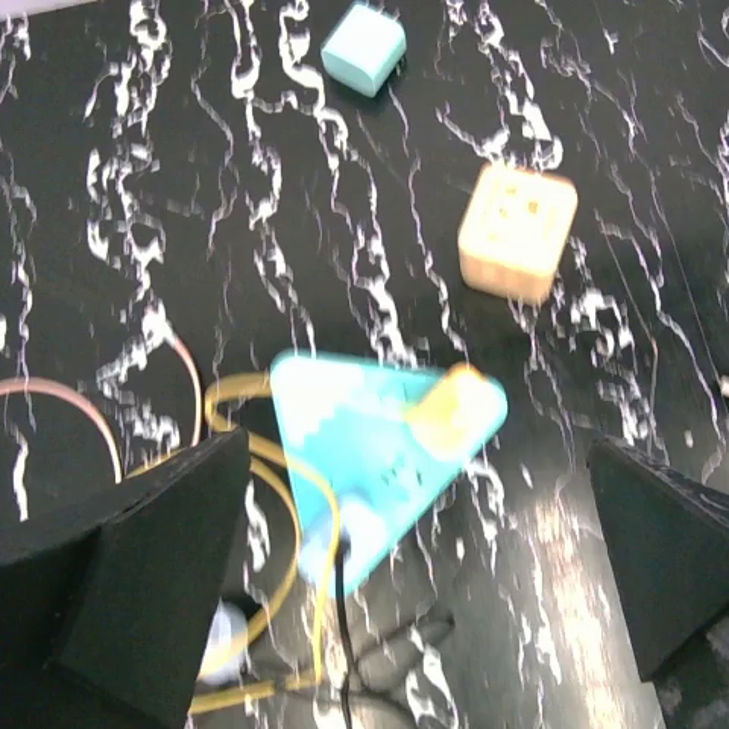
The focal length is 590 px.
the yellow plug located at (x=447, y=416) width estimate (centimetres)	3.0
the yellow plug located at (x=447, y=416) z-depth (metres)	0.289
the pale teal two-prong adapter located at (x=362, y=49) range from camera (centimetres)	39.1
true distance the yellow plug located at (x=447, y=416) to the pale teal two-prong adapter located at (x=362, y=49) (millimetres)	263
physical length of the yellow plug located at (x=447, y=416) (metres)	0.044
